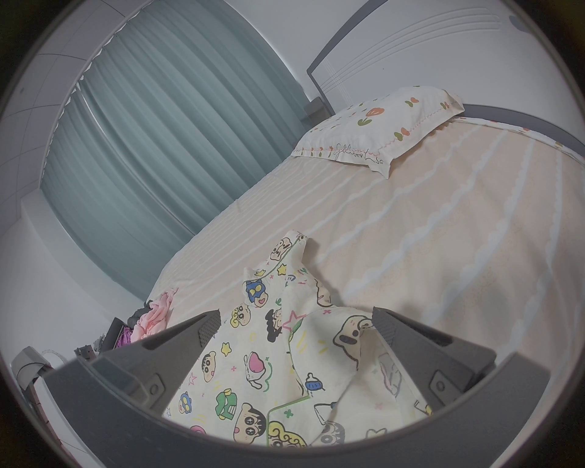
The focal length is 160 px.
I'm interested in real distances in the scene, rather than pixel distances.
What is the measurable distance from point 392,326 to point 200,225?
66.42 inches

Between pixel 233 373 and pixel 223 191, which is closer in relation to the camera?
pixel 233 373

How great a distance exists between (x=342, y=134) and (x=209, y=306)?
1.846ft

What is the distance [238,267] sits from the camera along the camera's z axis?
1.208 ft

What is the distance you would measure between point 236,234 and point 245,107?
1191 millimetres

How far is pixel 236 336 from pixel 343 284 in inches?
7.24

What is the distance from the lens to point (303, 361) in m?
0.114

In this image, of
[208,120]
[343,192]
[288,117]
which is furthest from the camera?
[288,117]

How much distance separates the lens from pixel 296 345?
0.128 m

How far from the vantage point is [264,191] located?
2.436 feet

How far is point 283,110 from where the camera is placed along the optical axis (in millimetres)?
1149

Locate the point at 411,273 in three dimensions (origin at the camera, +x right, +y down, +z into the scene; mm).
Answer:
(127, 42, 140)

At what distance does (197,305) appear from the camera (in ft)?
1.187

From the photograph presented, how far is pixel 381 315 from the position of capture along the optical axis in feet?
0.270

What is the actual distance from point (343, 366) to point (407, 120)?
456mm

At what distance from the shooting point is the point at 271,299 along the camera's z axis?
227mm

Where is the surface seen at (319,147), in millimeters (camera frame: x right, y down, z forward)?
(108, -347, 576)

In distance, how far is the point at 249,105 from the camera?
1.061 meters

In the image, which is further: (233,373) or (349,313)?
(233,373)

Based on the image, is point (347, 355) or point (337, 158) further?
point (337, 158)

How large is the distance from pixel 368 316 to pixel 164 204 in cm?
176.4

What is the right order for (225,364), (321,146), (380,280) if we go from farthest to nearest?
(321,146) → (225,364) → (380,280)

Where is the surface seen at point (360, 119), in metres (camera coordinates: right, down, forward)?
(0.173, -0.291, 0.325)
